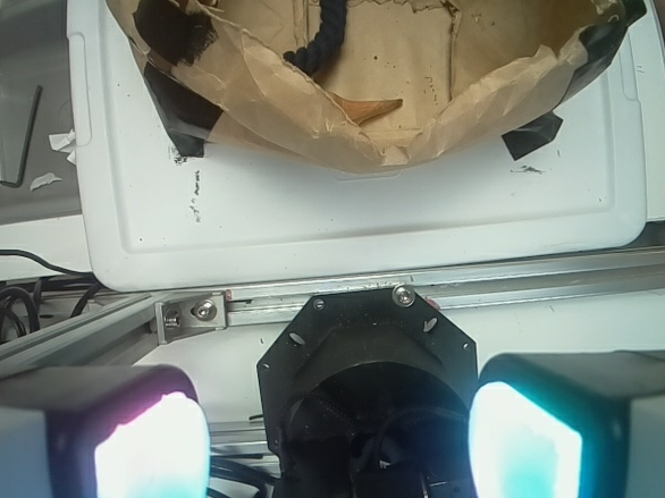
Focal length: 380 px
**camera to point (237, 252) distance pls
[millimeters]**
It's about 258 millimeters away.

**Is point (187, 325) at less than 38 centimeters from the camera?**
yes

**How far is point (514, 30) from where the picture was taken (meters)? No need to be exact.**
It's roughly 0.26 meters from the lens.

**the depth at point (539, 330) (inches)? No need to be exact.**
Somewhere near 10 inches.

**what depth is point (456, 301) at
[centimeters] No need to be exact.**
It's 26 centimeters away.

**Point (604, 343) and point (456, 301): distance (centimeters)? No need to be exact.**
About 12 centimeters apart.

